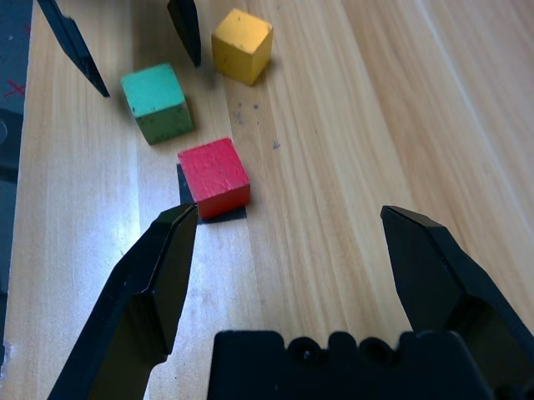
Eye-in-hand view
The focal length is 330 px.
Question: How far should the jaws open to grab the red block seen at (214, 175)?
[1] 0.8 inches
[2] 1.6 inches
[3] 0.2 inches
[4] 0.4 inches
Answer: [2] 1.6 inches

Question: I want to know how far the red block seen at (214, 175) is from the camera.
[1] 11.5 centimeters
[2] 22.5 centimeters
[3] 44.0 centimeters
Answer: [2] 22.5 centimeters

